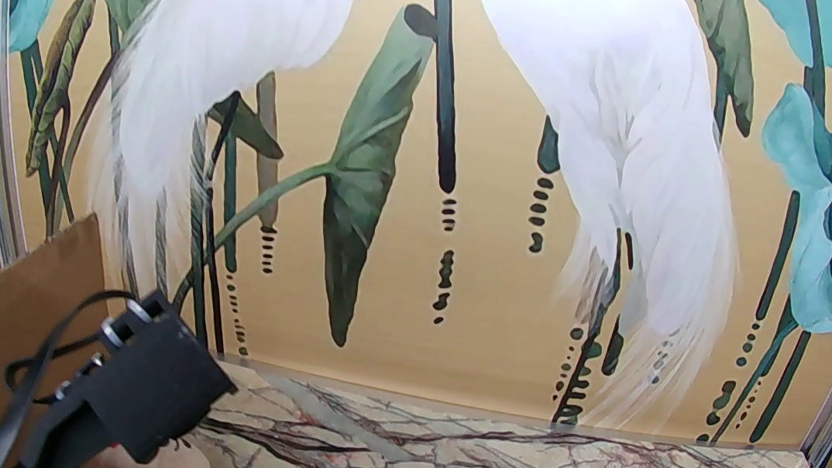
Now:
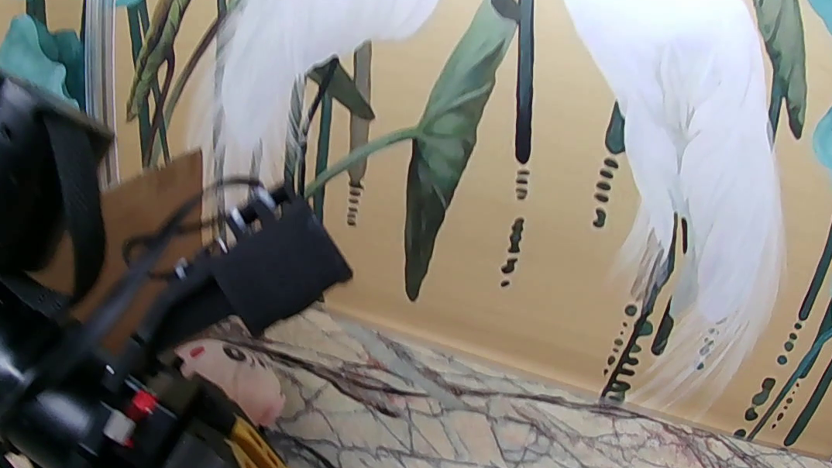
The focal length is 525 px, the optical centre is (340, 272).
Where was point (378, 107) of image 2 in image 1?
[285, 143]
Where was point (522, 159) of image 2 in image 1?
[447, 188]
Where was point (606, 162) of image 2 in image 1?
[539, 182]
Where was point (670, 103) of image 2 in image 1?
[607, 113]
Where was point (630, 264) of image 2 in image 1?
[572, 287]
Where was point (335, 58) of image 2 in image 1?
[236, 93]
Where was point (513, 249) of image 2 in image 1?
[444, 283]
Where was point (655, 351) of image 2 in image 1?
[606, 371]
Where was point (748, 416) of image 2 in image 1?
[710, 421]
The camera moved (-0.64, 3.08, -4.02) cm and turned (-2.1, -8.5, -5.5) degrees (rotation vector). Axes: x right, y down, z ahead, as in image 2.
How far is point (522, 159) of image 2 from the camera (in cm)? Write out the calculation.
Same point in image 1: (447, 188)
Lens distortion: too large to triangulate
Estimated depth ≈ 49.3 cm
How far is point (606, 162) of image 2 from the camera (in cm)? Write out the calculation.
Same point in image 1: (539, 182)
Lens distortion: too large to triangulate
Estimated depth ≈ 45.3 cm
